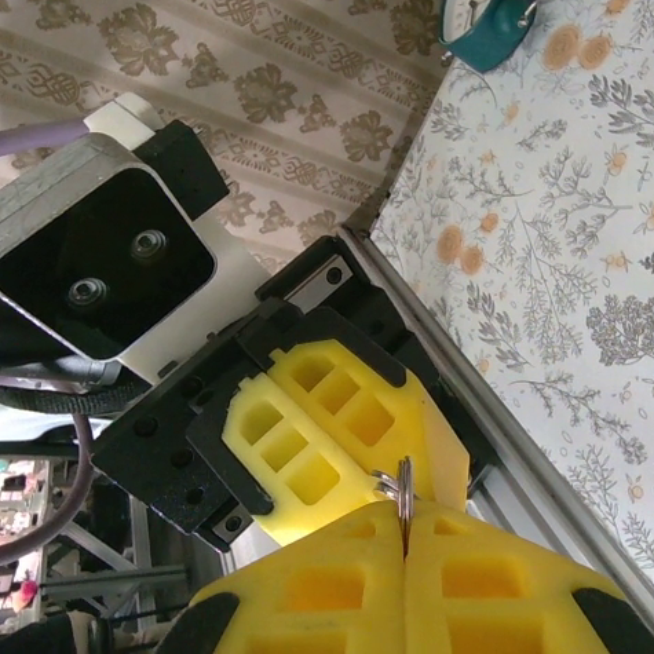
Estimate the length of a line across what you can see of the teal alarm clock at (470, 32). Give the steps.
Real size: about 8.3 cm
Edge pixels: (439, 32), (526, 32)
Size in the image = 526 - 439 = 87 px
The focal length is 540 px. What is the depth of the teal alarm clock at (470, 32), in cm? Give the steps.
Depth = focal length * real size / size in the image = 540 * 8.3 / 87 = 51.5 cm
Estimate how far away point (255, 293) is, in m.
0.181
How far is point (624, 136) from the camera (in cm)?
40.5
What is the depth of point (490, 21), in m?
0.476
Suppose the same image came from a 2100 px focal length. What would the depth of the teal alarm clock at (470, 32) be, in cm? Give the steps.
Depth = focal length * real size / size in the image = 2100 * 8.3 / 87 = 200.3 cm
